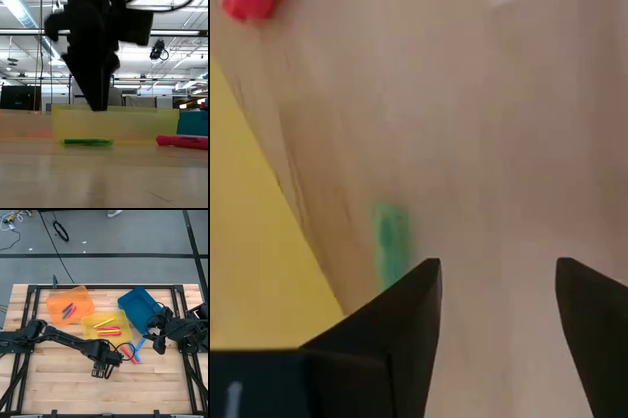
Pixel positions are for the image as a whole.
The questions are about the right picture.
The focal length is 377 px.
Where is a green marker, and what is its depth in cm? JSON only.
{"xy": [391, 240], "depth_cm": 16.5}
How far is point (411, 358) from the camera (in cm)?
7.2
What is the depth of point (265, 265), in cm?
17.2
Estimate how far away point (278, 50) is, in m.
0.150
